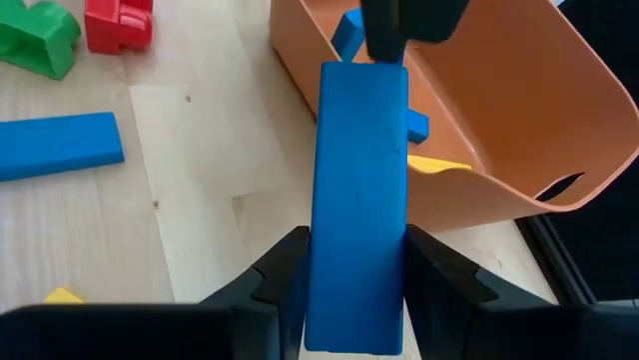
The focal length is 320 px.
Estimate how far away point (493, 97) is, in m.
0.30
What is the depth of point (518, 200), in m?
0.15
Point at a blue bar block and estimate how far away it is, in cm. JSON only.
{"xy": [357, 223], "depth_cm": 9.7}
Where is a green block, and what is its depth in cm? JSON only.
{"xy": [38, 28], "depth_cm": 18.7}
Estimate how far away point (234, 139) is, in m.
0.24
